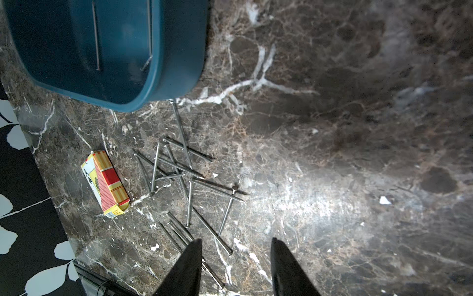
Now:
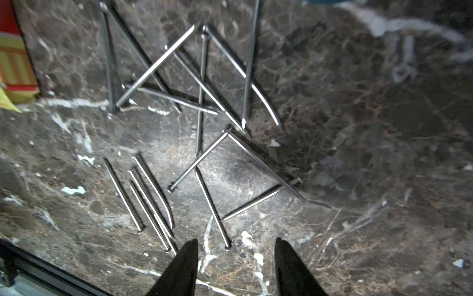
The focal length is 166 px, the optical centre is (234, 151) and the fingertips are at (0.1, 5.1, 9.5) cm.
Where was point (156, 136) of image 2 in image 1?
[171, 198]
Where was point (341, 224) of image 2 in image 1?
[279, 207]
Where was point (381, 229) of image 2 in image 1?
[305, 198]
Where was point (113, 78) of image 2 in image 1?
[147, 180]
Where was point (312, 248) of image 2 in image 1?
[277, 234]
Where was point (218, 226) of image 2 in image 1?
[219, 240]
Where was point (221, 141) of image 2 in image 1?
[194, 186]
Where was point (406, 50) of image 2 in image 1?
[234, 100]
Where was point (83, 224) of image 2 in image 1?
[165, 269]
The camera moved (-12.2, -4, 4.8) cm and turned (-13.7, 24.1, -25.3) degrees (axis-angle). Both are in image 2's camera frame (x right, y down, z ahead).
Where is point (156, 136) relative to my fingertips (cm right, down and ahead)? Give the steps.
In image 1: (171, 198)
Lens distortion: small
Without the rotation = (171, 198) rotated by (13.7, -24.1, 25.3) degrees = (63, 107)
Parallax in x = 63 - 156 = -93 px
Pixels from centre = 63 - 234 = -171 px
Depth = (focal length * move right - pixels from centre * move ahead) / parallax = (166 * (-12.2) - (-171) * 4.8) / (-93) = (-2025.2 - (-820.8)) / (-93) = -1204.4 / (-93) = 13.0 cm
Right of the camera = (x - centre x) * depth / focal length = (156 - 234) * 13.0 / 166 = -6.1 cm
Down from the camera = (y - centre y) * depth / focal length = (136 - 151) * 13.0 / 166 = -1.2 cm
From the fingertips = (right, down, depth) - fingertips = (-6.1, -1.2, 13.0) - (0.1, 5.1, 9.5) = (-6.2, -6.3, 3.5) cm
Is that point where the fingertips would close? no
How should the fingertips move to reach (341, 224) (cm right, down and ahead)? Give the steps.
In image 1: (279, 207)
Lens distortion: small
Without the rotation = (279, 207) rotated by (13.7, -24.1, 25.3) degrees = (191, 164)
Parallax in x = 191 - 341 = -150 px
Pixels from centre = 191 - 234 = -43 px
Depth = (focal length * move right - pixels from centre * move ahead) / parallax = (166 * (-12.2) - (-43) * 4.8) / (-150) = (-2025.2 - (-206.4)) / (-150) = -1818.8 / (-150) = 12.1 cm
Right of the camera ≈ 7.9 cm
Down from the camera ≈ 4.9 cm
From the fingertips = (right, down, depth) - fingertips = (7.9, 4.9, 12.1) - (0.1, 5.1, 9.5) = (7.8, -0.2, 2.6) cm
Is that point where the fingertips would close? no
